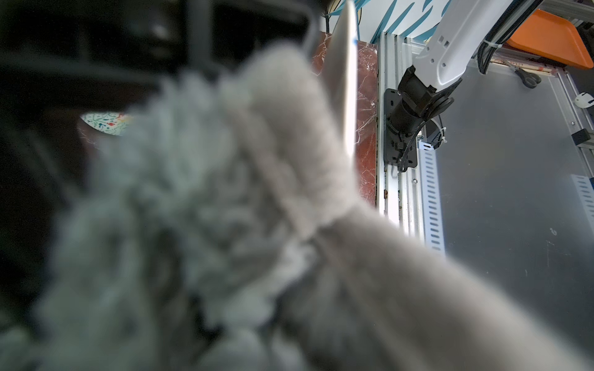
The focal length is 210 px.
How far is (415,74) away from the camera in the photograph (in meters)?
0.35

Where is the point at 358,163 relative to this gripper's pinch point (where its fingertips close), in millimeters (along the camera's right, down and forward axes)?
(134, -94, 353)

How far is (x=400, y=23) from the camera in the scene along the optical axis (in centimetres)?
59.2

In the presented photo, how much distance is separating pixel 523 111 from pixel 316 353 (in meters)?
0.82

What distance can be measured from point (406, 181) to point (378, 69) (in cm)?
31.3

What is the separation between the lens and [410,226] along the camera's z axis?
405mm

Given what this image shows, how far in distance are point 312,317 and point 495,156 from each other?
647mm

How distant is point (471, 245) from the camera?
40.3 cm

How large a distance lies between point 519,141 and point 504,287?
0.35m

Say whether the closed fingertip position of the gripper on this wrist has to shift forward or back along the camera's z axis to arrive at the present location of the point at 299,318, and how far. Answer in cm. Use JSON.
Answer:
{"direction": "back", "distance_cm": 5.1}

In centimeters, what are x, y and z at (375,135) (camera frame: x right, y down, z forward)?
(18.2, -10.7, 48.0)

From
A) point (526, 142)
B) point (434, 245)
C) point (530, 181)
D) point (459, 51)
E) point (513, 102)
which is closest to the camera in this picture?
point (459, 51)

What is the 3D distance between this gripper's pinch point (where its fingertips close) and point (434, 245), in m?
0.40

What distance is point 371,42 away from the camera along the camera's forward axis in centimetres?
64.0

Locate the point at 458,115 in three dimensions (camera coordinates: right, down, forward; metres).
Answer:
(0.407, -0.164, 0.524)

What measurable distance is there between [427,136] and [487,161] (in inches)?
5.64

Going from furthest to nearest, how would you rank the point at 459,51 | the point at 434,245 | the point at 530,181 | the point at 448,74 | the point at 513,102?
the point at 513,102, the point at 530,181, the point at 434,245, the point at 448,74, the point at 459,51

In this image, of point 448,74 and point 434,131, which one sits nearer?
point 448,74

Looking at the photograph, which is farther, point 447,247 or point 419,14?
point 419,14

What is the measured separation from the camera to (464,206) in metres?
0.43

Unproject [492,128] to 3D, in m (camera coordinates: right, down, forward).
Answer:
(0.489, -0.132, 0.519)

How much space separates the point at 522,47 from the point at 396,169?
627 millimetres

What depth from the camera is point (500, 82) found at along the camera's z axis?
1.920 ft

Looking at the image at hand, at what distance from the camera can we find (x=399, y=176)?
1.464ft

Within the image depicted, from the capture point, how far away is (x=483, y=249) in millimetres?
403

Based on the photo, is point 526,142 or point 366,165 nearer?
point 366,165

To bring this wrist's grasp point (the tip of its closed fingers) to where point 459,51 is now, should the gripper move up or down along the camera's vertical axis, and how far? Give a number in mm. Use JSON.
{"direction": "up", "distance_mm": 217}
